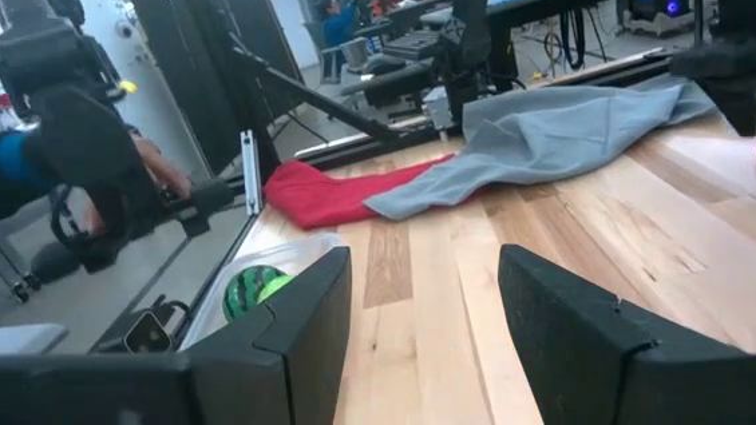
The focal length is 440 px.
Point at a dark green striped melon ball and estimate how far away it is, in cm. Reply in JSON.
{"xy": [248, 282], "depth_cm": 35.9}
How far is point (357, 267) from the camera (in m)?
0.45
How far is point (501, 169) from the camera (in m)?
0.50
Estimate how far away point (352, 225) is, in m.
0.54
